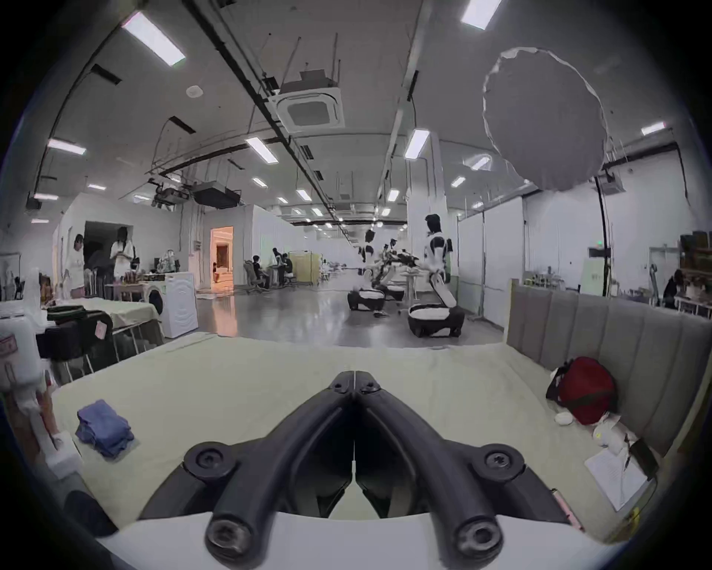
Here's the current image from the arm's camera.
[request] Between point [506, 291] and point [247, 298], what's the distance in m? A rough figure will do.
[reply] 5.7
[request] Quick check: how far is point [217, 251] from point [237, 259] in m? A rough figure will do.
[reply] 1.2
[request] Where along the depth axis is point [237, 259], counting from the camera in m? A rough figure will do.
[reply] 6.5
[request] If I'm looking through this camera, how far away is point [506, 291] in m? A rough figure will do.
[reply] 2.4
[request] quick q: point [217, 251] under 14 m from the cam? Answer yes or no.
[reply] Yes
